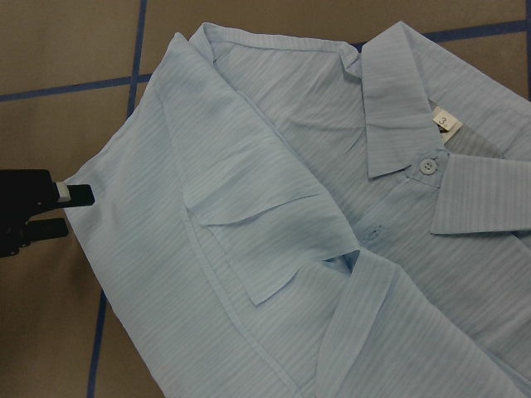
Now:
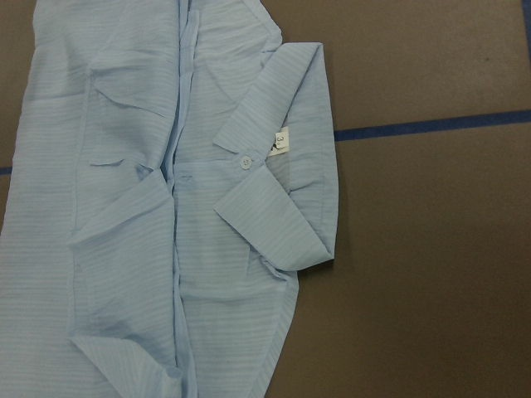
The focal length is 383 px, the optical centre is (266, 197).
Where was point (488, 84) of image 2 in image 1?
out of view
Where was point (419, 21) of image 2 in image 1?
out of view
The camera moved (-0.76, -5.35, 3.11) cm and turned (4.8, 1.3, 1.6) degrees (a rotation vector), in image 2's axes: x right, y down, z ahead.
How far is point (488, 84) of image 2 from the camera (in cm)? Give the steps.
In image 1: out of view, so can't triangulate
Depth by eye: about 30.1 cm
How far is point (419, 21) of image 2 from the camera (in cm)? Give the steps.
In image 1: out of view, so can't triangulate
Depth by eye: about 33.3 cm
